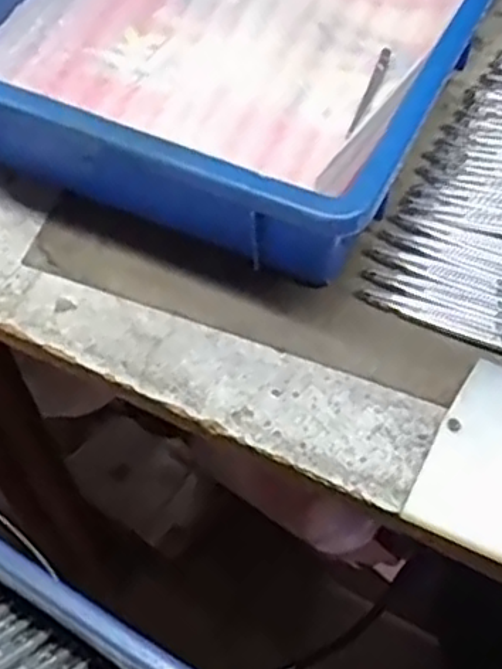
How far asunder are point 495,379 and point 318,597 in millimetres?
580

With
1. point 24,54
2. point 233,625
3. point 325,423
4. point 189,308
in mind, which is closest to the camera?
point 325,423

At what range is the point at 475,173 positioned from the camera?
486 mm

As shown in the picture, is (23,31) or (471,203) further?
(23,31)

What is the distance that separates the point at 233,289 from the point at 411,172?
0.14 m

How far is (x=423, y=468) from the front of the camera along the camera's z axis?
390 millimetres

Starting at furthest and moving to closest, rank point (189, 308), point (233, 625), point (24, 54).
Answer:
point (233, 625), point (24, 54), point (189, 308)

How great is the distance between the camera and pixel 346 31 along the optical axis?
21.77 inches

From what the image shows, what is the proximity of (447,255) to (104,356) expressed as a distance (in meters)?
0.19

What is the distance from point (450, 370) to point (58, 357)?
19.9 cm

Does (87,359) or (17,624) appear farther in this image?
(17,624)

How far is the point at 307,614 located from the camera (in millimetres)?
924

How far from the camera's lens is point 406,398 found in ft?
1.35

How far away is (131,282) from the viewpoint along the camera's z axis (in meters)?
0.45

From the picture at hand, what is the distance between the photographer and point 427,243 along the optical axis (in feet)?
1.52

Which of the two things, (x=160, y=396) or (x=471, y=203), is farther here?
(x=471, y=203)

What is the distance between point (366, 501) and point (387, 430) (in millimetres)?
38

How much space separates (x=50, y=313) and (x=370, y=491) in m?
0.19

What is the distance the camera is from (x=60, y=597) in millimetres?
461

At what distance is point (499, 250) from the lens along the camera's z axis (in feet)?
1.49

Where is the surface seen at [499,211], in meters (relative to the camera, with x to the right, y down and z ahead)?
(0.141, -0.070, 0.465)

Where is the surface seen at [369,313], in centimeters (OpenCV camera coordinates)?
(6.3, -1.1, 44.0)

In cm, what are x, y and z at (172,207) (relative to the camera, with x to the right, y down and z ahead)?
(-4.2, -6.8, 44.9)
